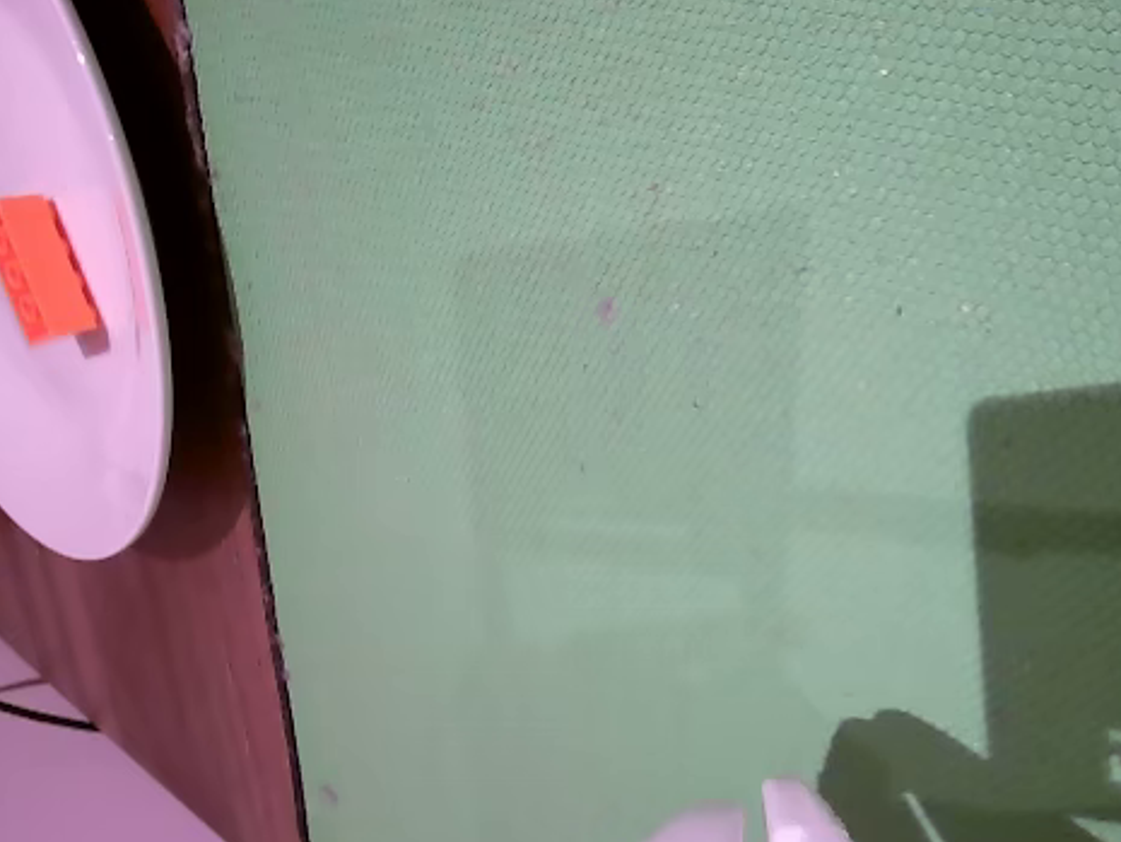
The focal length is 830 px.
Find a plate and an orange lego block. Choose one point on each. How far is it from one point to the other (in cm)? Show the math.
Plate: pixel (61, 421), depth ≈ 26.2 cm
Orange lego block: pixel (25, 235), depth ≈ 21.4 cm
Gap across the image ≈ 4.9 cm
Depth gap = 26.2 - 21.4 = 4.8 cm
Distance = √(gap across the image² + depth gap²) = √(4.9² + 4.8²) = 6.9 cm
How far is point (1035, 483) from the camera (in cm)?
10.6
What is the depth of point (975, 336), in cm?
10.5
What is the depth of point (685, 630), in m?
0.150
